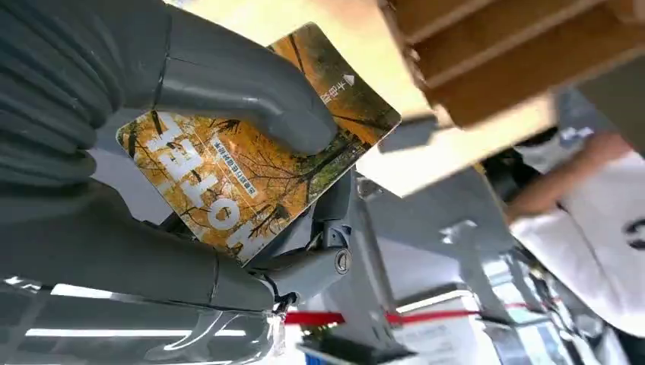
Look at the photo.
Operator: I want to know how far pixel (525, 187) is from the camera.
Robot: About 84.7cm.
